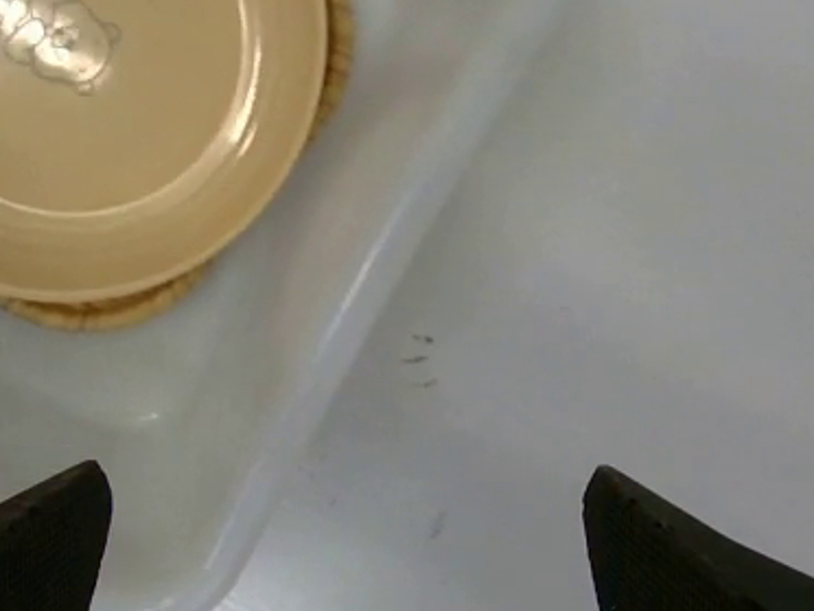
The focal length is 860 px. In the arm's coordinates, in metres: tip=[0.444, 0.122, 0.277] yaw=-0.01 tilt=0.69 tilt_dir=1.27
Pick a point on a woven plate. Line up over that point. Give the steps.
Woven plate: pixel (88, 312)
Where the gripper would land: (243, 302)
Error right in the image: about -0.064 m
Error up in the image: about -0.001 m
Image right, in the arm's axes = (cos(yaw), sin(yaw)) = (cos(-0.01), sin(-0.01)) = (1.000, -0.010)
Image up, in the arm's axes = (-sin(yaw), cos(yaw)) = (0.010, 1.000)
Move = error right * image right + error up * image up = -0.064 * (1.000, -0.010) + (-0.001) * (0.010, 1.000) = (-0.064, 0.000) m
New position = tip + move = (0.444, 0.122) + (-0.064, 0.000) = (0.380, 0.122) m
Length of the move = sqrt((-0.064)^2 + 0.000^2) = 0.064 m
Lined up to begin with (within 0.02 m)? 0.064 >= 0.02, so no
